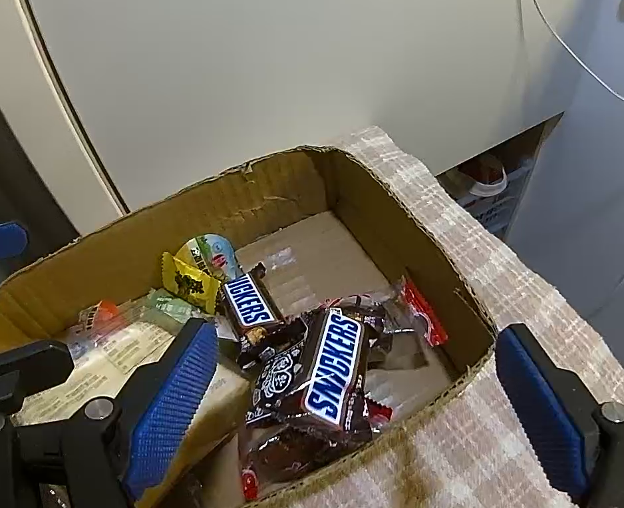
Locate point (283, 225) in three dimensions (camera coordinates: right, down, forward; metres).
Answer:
(-0.020, -0.020, 0.291)

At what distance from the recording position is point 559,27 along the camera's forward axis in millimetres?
395

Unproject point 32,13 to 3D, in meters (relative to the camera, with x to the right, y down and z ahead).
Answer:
(-0.169, -0.132, 0.167)

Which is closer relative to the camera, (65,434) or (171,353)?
(65,434)

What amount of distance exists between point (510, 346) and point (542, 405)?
2.4 centimetres

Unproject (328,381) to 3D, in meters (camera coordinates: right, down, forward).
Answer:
(0.006, 0.052, 0.161)

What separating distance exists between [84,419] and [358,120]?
0.346 m

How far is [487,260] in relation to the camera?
0.865 ft

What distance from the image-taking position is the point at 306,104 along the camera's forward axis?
1.062ft

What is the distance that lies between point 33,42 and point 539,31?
0.508 metres

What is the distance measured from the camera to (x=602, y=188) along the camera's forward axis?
554 millimetres

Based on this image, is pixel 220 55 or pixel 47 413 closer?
pixel 47 413

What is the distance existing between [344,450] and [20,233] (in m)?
0.181

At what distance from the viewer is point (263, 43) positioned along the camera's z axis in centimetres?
26.5

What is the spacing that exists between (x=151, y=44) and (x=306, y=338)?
0.202 meters

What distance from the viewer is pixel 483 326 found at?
175 mm

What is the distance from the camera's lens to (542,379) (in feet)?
0.270

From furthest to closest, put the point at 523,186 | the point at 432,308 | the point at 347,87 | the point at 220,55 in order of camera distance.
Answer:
the point at 523,186
the point at 347,87
the point at 220,55
the point at 432,308

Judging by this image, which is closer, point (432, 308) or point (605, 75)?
point (432, 308)

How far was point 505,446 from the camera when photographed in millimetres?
193

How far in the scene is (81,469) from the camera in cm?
6.1

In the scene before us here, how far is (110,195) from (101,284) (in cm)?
7.3

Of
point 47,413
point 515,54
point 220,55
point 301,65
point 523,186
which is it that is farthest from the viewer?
point 523,186
